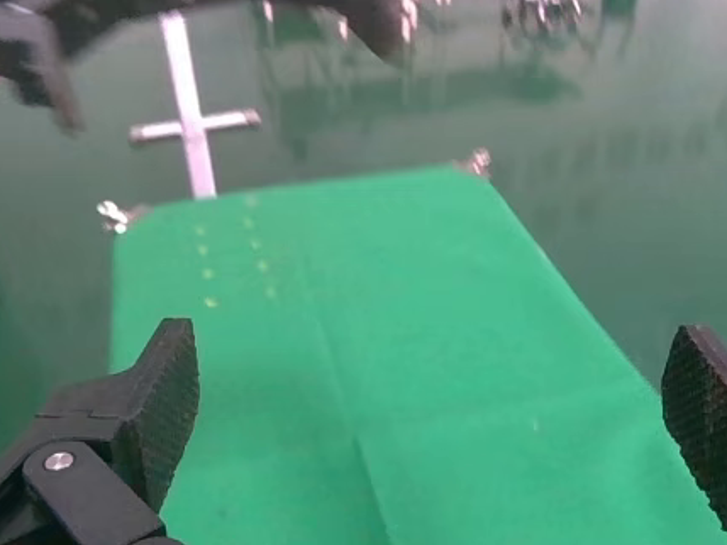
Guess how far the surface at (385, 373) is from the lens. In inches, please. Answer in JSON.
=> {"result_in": 34.3}
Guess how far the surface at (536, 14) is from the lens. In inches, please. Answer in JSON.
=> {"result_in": 152.6}
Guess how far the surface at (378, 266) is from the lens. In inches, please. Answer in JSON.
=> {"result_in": 41.2}
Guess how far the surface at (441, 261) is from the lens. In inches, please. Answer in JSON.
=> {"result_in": 41.2}
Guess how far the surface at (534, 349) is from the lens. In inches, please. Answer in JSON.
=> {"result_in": 34.9}
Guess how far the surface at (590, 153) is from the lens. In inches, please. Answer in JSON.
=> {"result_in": 107.7}
